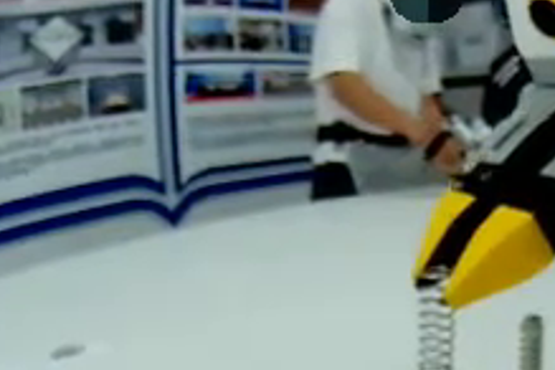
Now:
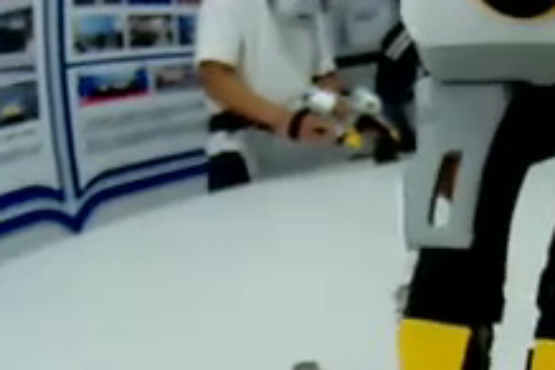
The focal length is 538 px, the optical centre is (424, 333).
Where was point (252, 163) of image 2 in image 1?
[358, 175]
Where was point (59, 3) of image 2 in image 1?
[170, 1]
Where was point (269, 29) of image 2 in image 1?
[385, 45]
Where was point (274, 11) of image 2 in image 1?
[390, 28]
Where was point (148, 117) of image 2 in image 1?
[252, 120]
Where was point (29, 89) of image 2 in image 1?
[136, 81]
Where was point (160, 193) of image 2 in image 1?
[262, 196]
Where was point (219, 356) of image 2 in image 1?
[331, 363]
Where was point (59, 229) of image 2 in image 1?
[156, 220]
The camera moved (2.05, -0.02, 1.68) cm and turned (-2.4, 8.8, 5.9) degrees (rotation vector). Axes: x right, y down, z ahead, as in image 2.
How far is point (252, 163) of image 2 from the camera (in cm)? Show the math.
In image 1: (358, 175)
Lens distortion: too large to triangulate
Depth by eye ~ 140.7 cm
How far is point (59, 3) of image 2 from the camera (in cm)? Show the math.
In image 1: (170, 1)
Lens distortion: too large to triangulate
Depth by eye ~ 150.9 cm
